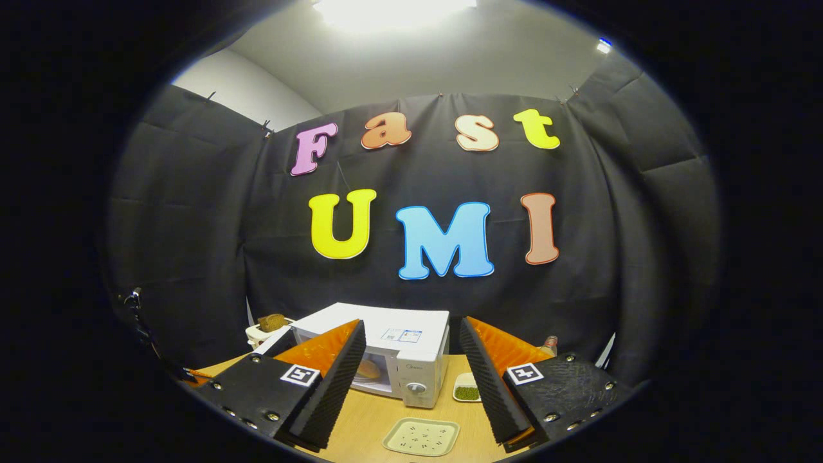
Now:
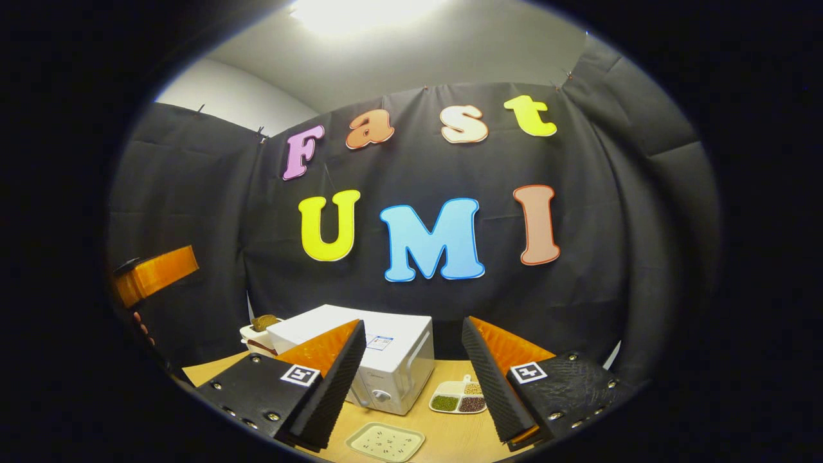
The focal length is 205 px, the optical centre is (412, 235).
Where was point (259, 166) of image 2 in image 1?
[264, 160]
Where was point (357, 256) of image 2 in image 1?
[369, 255]
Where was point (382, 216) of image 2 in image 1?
[398, 216]
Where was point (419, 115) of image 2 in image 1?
[434, 121]
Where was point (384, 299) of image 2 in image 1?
[397, 296]
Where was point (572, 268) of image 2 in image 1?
[569, 268]
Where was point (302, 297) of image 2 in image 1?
[306, 295]
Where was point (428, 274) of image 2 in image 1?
[441, 272]
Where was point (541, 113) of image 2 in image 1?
[547, 127]
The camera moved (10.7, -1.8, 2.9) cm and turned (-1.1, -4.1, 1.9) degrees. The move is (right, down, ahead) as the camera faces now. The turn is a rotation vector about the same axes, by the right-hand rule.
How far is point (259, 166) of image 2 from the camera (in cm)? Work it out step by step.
Match in image 1: (264, 160)
Lens distortion: too large to triangulate
Depth by eye ≈ 96.0 cm
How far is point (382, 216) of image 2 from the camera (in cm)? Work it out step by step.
Match in image 1: (398, 216)
Lens distortion: small
Without the rotation = (398, 216) rotated by (1.1, 4.1, -1.9) degrees = (412, 212)
Shift in x = 412 − 382 = 30 px
Pixels from centre = 412 − 412 = 0 px
Depth = (focal length × move right − pixels from centre × move ahead) / shift = (205 × 10.7 − 0 × 2.9) / 30 = (2193.5 − 0) / 30 = 2193.5 / 30 = 73.1 cm
